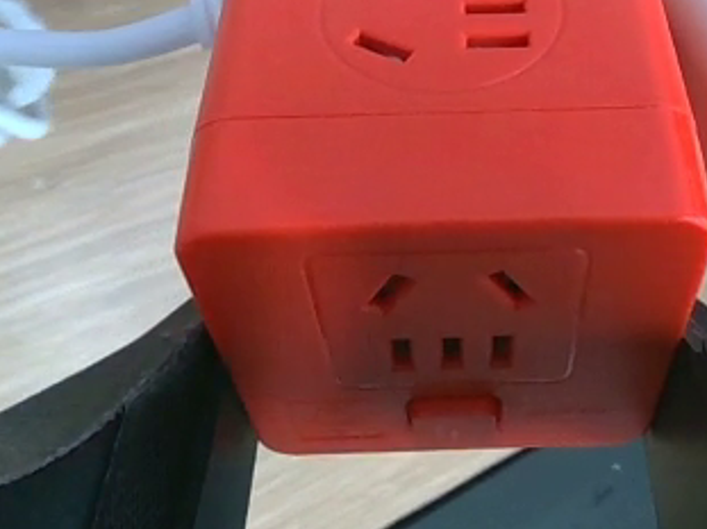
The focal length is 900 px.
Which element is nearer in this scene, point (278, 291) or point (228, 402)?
point (278, 291)

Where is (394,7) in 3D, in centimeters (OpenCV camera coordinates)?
(0.5, -3.2, 11.1)

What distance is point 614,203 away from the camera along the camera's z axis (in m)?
0.092

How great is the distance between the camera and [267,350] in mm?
113

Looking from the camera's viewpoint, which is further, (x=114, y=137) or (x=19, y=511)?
(x=114, y=137)

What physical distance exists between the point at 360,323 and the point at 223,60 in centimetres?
3.6

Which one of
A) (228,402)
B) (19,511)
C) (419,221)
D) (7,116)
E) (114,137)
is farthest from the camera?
(114,137)

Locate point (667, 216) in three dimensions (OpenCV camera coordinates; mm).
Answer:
(33, -5, 91)

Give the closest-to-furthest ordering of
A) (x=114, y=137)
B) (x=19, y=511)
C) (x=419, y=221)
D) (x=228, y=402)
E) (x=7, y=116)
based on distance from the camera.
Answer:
(x=19, y=511) < (x=419, y=221) < (x=228, y=402) < (x=7, y=116) < (x=114, y=137)

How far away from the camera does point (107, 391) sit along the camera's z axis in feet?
0.321

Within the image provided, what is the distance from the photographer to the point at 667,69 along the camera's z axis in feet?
0.334

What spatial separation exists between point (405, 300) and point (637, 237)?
0.027 meters

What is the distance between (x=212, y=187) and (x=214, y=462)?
0.039m

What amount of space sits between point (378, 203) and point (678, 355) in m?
0.046

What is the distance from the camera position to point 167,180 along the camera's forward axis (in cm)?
36.5

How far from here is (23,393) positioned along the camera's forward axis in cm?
35.9

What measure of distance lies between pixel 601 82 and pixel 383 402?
5.2cm

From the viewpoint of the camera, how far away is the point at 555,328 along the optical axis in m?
0.107

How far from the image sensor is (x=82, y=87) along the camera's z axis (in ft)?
1.133

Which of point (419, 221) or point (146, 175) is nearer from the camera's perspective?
point (419, 221)

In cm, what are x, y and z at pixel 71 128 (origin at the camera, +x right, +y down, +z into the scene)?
(-10.5, -5.2, 34.6)

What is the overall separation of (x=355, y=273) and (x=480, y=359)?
0.024 m

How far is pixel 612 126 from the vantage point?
97 mm
